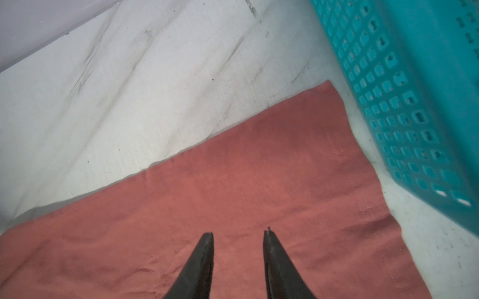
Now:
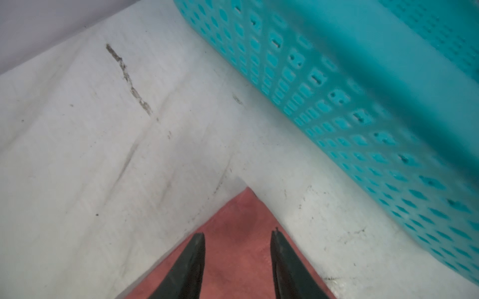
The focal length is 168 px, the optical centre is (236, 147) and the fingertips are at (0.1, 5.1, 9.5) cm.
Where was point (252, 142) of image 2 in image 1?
[329, 50]
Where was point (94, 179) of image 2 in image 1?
[213, 56]
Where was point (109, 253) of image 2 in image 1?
[217, 104]
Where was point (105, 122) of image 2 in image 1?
[224, 19]
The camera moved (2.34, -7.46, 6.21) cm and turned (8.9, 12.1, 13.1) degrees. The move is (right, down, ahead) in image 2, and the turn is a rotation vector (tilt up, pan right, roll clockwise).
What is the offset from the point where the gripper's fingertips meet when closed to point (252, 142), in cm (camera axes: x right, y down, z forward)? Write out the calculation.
In image 1: (329, 50)
Lens distortion: small, but non-square pixels can throw off triangulation
Depth by eye ~ 13.5 cm
Right of the camera = (x - centre x) * depth / focal length = (252 - 236) * 13.5 / 168 = 1.3 cm
Down from the camera = (y - centre y) * depth / focal length = (142 - 147) * 13.5 / 168 = -0.4 cm
From the fingertips = (right, down, depth) - fingertips = (1.3, -0.4, 13.5) - (0.1, 5.1, 9.5) = (1.2, -5.5, 4.0) cm
Between the fingers? no
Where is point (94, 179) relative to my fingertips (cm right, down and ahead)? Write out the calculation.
In image 1: (213, 56)
Lens distortion: small, but non-square pixels can throw off triangulation
Depth by eye ~ 12.5 cm
Right of the camera ~ -10.6 cm
Down from the camera ~ 2.2 cm
From the fingertips = (right, down, depth) - fingertips = (-10.6, 2.2, 12.5) - (0.1, 5.1, 9.5) = (-10.7, -2.9, 3.0) cm
Between the fingers? no
